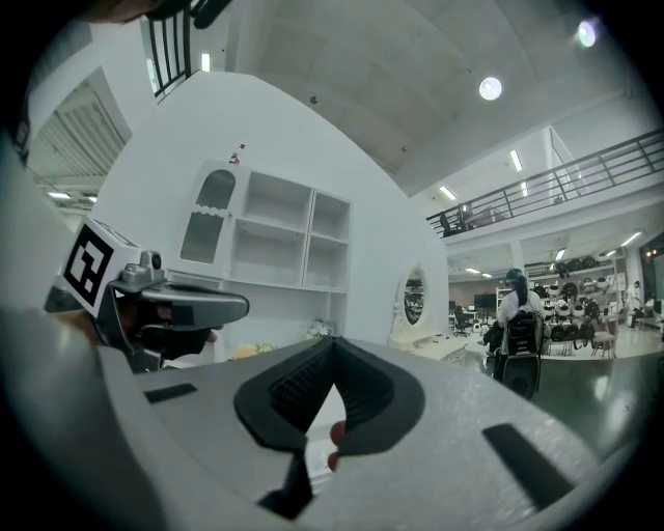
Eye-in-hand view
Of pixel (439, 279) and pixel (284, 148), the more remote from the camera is pixel (439, 279).
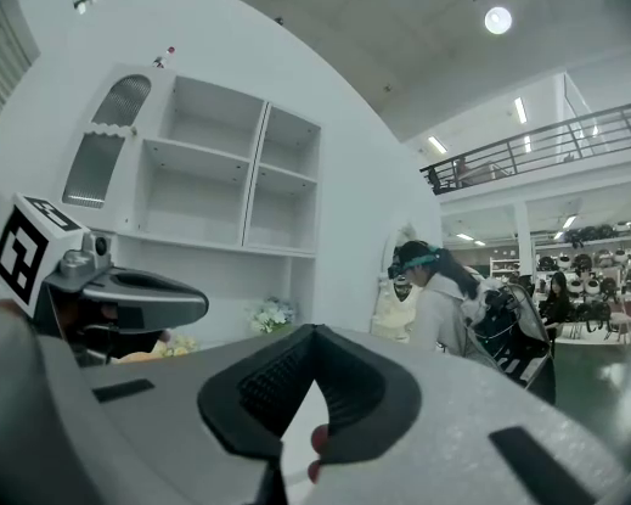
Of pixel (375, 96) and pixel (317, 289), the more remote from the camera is pixel (375, 96).
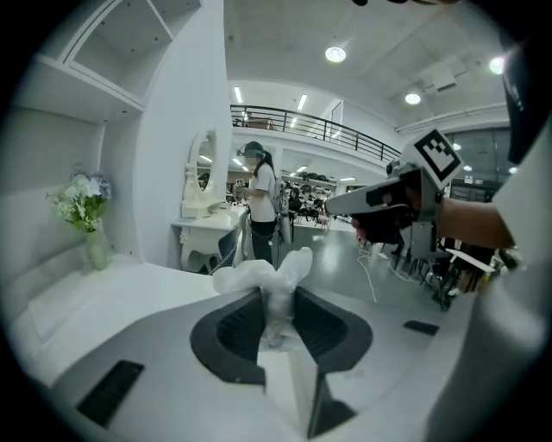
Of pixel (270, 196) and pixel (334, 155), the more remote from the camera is pixel (334, 155).
